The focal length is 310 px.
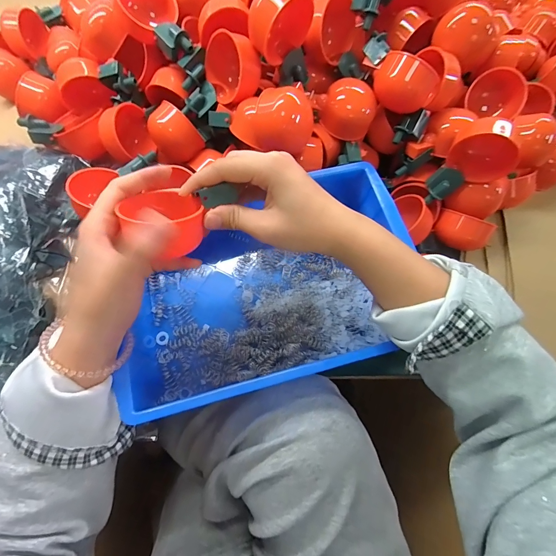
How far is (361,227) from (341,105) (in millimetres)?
191

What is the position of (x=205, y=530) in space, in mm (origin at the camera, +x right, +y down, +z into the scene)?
(-96, 333, 405)

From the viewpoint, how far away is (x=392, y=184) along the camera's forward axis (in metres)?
0.406

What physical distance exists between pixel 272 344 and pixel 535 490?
22.4cm

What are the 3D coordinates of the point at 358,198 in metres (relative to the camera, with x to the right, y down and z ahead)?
(0.096, -0.094, 0.366)

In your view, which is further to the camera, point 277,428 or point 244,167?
point 277,428

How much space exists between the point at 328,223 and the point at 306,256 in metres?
0.156

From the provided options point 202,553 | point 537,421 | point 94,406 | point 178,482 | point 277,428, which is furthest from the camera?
point 178,482

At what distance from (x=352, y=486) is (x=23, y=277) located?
37.8cm

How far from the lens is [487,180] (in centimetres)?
33.4

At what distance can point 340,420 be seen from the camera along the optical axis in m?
0.292

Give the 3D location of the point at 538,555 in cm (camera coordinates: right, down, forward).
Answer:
(14.2, 15.1, 16.8)

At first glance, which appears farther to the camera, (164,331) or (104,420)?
(164,331)

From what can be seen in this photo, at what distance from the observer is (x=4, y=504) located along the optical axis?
9.04 inches

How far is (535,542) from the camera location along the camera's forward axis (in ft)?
0.568

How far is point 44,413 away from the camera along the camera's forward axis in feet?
0.724

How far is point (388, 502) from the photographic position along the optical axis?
1.081ft

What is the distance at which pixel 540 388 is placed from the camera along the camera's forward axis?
8.18 inches

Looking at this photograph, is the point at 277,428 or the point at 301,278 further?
the point at 301,278

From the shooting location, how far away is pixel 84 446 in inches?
9.47

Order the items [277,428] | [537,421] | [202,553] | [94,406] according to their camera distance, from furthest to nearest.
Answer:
[202,553]
[277,428]
[94,406]
[537,421]

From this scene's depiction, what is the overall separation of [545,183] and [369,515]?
1.505 feet

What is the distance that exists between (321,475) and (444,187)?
0.324 m
